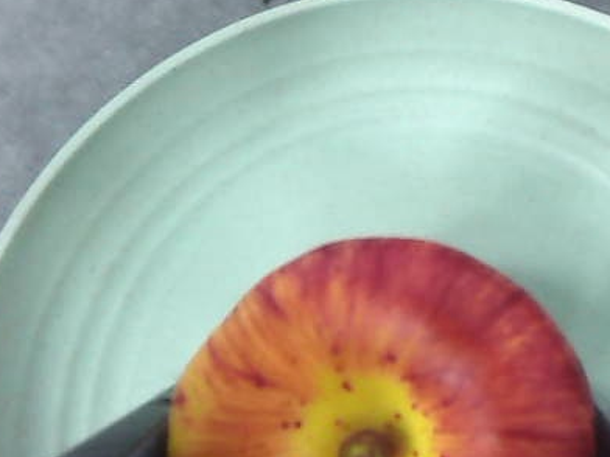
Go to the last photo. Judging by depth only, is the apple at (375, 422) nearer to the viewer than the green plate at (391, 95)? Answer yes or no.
Yes

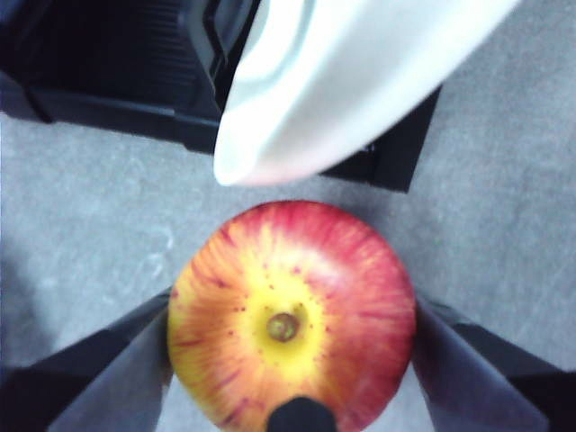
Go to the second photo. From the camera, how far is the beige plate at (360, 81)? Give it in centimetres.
Somewhere near 6.3 cm.

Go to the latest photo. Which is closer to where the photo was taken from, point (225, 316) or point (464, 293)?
Looks like point (225, 316).

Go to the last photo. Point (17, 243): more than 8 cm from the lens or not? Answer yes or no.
Yes

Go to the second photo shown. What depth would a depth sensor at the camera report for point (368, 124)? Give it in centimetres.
Looks like 7.1 cm.

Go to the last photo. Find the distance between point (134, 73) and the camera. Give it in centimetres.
About 20.3 cm.

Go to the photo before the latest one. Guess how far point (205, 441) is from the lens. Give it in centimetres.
9.8 cm.

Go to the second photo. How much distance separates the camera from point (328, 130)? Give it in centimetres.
I'd say 7.3 cm.

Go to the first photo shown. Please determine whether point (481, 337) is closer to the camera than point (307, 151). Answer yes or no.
Yes

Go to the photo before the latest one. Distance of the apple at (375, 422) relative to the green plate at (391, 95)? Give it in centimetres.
They're about 11.5 cm apart.

